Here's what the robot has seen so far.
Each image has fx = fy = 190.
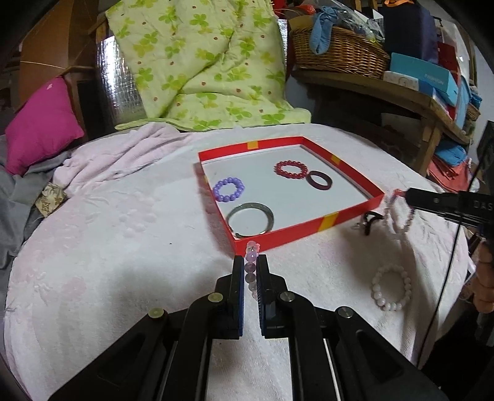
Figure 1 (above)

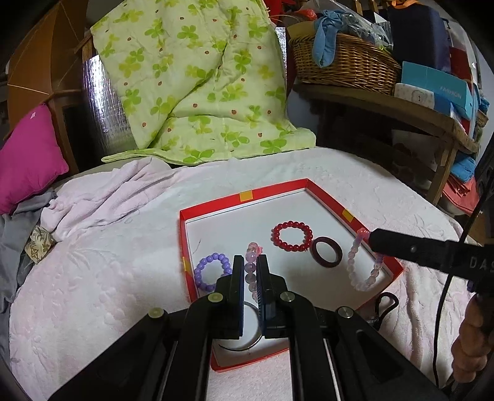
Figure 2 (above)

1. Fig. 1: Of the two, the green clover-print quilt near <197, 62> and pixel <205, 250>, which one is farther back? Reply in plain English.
It would be the green clover-print quilt near <197, 62>.
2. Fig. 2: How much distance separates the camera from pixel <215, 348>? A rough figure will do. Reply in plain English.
0.16 m or so.
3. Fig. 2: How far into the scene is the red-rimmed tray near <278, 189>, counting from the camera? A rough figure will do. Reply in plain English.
Approximately 0.37 m.
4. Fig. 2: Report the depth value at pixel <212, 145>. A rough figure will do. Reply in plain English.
It's roughly 0.63 m from the lens.
